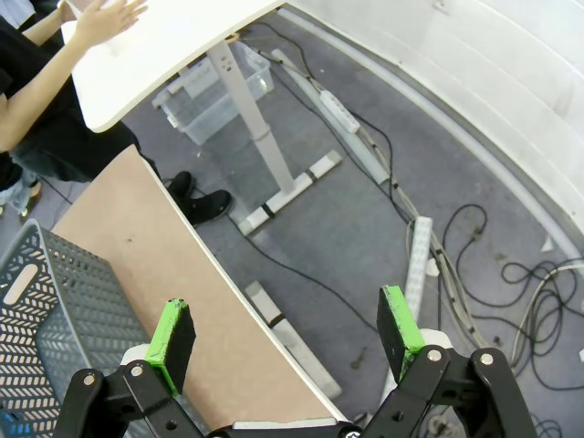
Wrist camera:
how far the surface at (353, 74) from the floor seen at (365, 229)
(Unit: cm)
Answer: 79.6 centimeters.
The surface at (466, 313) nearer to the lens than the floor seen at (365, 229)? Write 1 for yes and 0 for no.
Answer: 1
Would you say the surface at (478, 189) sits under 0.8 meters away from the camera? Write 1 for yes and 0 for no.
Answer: 0
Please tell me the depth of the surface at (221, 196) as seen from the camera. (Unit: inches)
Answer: 54.6 inches.
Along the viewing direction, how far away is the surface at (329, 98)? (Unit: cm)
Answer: 142.6 centimeters.
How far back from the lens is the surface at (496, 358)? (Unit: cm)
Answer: 8.4 centimeters.
